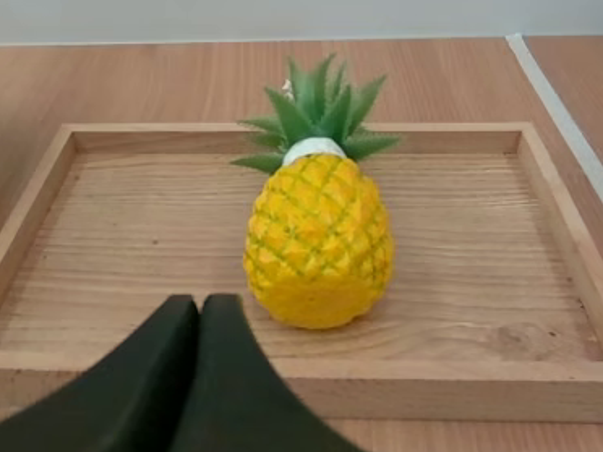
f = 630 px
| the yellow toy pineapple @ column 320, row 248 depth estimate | 9 inches. |
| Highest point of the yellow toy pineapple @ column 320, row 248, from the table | 3 inches. |
